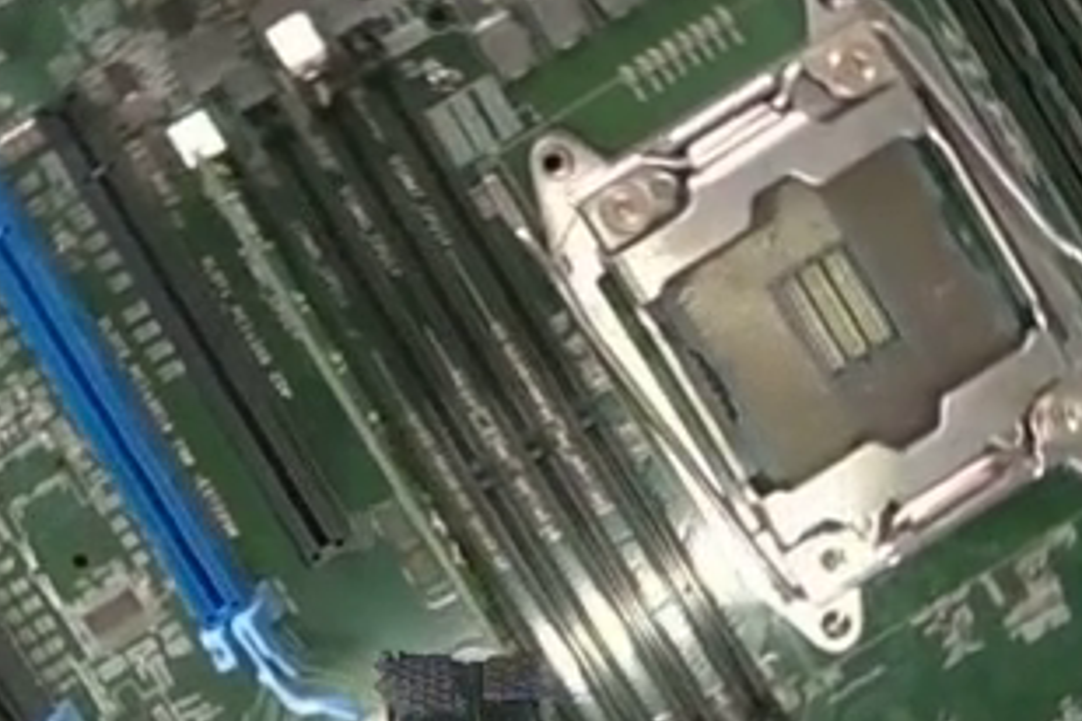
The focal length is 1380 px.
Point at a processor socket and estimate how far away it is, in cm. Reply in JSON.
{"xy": [845, 313], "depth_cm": 24.4}
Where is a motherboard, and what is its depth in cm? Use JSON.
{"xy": [628, 159], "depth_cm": 24.0}
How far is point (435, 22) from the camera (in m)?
0.244
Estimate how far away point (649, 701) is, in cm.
24.2
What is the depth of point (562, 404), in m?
0.241
